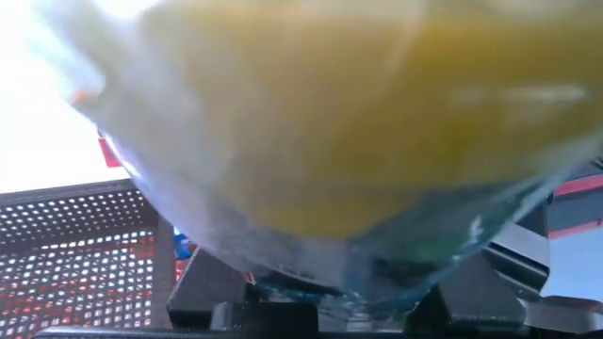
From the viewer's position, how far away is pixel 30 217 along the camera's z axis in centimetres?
38.1

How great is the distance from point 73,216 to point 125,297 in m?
0.126

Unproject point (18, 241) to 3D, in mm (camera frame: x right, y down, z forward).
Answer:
(-360, 88, 388)

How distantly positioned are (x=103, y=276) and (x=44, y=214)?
0.106 metres

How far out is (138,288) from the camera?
15.02 inches

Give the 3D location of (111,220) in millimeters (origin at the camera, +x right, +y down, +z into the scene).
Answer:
(-255, 65, 412)

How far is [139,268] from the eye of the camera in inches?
15.63

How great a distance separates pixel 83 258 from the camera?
39.8 cm

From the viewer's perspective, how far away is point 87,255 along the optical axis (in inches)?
15.76

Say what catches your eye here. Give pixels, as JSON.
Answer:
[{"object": "lid", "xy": [358, 122]}]

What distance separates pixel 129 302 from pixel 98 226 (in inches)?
4.49

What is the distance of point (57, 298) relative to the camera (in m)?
0.369

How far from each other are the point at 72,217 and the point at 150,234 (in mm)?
97

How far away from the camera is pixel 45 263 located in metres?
0.389

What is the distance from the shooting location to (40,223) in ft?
1.268
